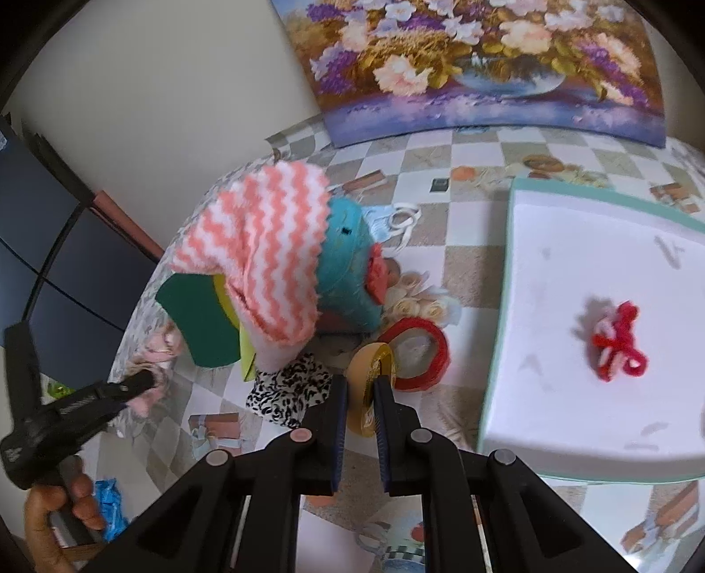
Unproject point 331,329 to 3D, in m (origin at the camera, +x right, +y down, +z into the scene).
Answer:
(-0.017, 0.035, 0.220)

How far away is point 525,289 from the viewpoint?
0.583ft

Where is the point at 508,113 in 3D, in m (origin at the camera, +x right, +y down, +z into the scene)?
(0.218, -0.253, 0.286)

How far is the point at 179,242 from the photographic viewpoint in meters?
0.572

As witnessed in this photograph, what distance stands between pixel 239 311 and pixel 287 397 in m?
0.069

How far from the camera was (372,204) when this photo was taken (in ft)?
1.017

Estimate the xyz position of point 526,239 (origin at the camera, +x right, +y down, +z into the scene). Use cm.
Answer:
(14.8, -4.3, 19.8)

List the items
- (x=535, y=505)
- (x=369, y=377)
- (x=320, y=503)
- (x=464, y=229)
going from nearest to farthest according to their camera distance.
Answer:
(x=535, y=505)
(x=369, y=377)
(x=320, y=503)
(x=464, y=229)

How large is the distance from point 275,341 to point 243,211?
87 mm

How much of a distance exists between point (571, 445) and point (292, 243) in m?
0.221

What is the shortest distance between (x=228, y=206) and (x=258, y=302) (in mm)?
66

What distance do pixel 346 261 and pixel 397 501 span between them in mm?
160

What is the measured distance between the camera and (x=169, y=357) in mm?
218

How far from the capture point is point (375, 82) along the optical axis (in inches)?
13.07

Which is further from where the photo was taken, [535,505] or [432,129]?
[432,129]

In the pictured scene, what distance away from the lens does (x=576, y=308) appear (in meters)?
0.151

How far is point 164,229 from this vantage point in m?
1.126

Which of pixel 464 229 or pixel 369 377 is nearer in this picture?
pixel 369 377

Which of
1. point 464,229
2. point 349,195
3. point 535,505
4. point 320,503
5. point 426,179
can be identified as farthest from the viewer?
point 349,195

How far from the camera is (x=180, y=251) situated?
0.547 ft

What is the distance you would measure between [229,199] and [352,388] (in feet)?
0.441

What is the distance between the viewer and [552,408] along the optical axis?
127mm

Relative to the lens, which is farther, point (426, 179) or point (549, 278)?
point (426, 179)
